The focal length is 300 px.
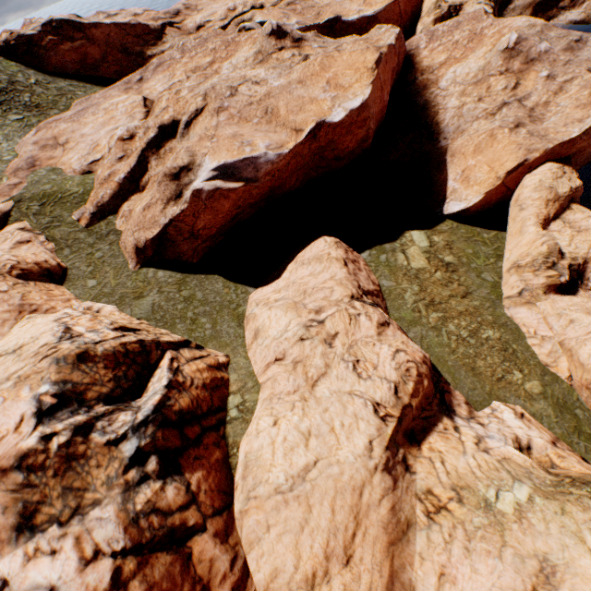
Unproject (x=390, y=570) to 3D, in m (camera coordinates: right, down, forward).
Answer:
(3.59, 10.43, 11.22)

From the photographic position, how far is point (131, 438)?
11.4m

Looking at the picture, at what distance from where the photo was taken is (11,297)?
18453mm

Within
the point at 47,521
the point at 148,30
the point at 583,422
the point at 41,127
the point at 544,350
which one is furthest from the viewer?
the point at 148,30

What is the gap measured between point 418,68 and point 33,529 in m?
52.1

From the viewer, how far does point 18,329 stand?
16.0 m

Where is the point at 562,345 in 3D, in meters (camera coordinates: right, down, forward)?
(16.51, 3.11, 18.25)

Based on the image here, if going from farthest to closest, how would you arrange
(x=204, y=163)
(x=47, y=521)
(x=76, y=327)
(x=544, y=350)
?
1. (x=204, y=163)
2. (x=544, y=350)
3. (x=76, y=327)
4. (x=47, y=521)

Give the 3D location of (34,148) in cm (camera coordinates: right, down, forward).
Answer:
(-2717, -1534, 3078)

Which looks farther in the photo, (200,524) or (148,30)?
(148,30)

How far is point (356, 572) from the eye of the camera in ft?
36.0

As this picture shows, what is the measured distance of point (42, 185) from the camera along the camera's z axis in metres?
27.1

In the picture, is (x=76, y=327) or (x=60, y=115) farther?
(x=60, y=115)

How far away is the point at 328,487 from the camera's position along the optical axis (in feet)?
40.3

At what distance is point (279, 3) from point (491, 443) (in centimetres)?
6809

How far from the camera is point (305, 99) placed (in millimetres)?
26844

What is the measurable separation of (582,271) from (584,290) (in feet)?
4.47

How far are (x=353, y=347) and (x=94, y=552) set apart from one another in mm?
12599

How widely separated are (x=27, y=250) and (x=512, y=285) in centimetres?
3563

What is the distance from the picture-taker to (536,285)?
20.2 meters

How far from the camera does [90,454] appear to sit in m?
10.8

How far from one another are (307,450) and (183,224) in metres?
17.2

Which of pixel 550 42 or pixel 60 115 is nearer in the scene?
pixel 550 42
